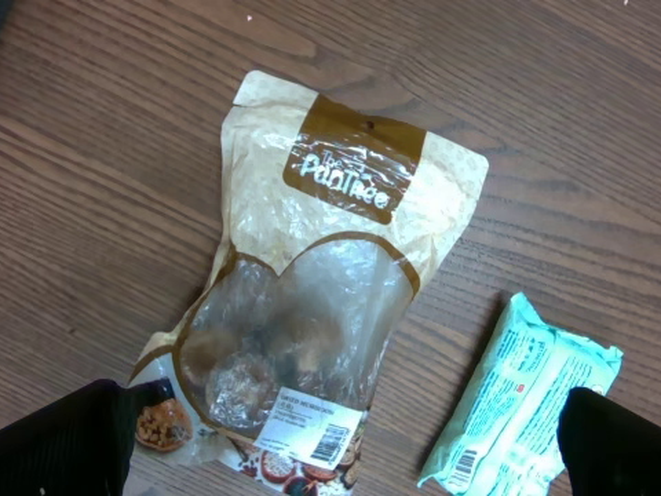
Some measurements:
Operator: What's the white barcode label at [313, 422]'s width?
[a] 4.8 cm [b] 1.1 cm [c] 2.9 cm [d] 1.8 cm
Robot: a
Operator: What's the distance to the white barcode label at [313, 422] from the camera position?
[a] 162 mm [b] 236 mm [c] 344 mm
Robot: b
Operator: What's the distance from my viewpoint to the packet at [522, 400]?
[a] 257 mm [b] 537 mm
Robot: a
